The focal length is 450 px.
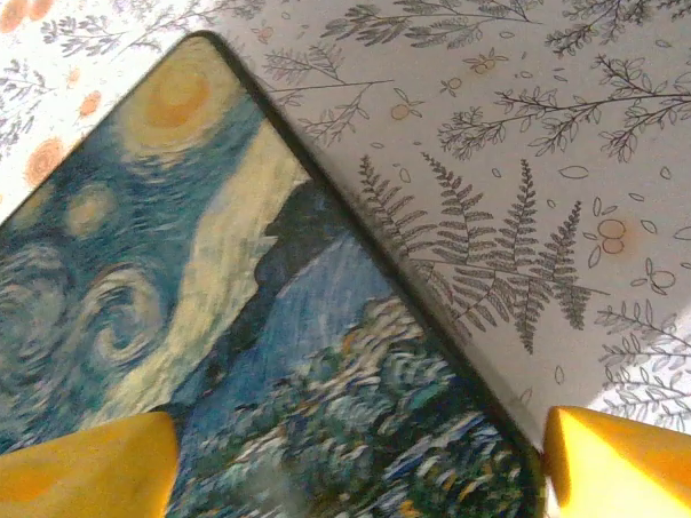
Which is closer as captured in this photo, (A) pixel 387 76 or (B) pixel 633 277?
(B) pixel 633 277

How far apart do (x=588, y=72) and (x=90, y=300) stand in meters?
0.21

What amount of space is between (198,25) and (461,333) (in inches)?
10.12

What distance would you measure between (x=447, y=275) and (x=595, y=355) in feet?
0.20

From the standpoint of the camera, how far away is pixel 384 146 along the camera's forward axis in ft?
0.70

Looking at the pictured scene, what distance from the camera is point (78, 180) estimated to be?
160 millimetres

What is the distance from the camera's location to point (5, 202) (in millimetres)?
333

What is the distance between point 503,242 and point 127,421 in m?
0.15

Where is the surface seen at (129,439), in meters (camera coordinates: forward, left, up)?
(0.079, 0.038, -0.032)

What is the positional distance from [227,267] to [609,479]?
0.318 ft

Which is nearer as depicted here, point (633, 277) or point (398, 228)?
point (633, 277)

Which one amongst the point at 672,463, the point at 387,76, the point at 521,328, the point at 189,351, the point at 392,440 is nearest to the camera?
the point at 672,463

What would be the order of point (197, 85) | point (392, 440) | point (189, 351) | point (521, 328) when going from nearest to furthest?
point (392, 440) < point (189, 351) < point (197, 85) < point (521, 328)

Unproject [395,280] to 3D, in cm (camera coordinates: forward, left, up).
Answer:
(10.3, -1.2, -0.5)

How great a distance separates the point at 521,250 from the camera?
17.6cm

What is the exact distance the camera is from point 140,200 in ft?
0.47

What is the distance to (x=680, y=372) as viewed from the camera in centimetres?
14.6

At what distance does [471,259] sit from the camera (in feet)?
0.60

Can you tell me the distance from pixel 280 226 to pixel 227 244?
0.057 ft

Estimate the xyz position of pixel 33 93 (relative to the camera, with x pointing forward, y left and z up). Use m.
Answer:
(0.353, 0.246, 0.131)

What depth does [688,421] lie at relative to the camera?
0.465 feet

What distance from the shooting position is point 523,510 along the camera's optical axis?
82 mm

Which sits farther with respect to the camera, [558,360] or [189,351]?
[558,360]
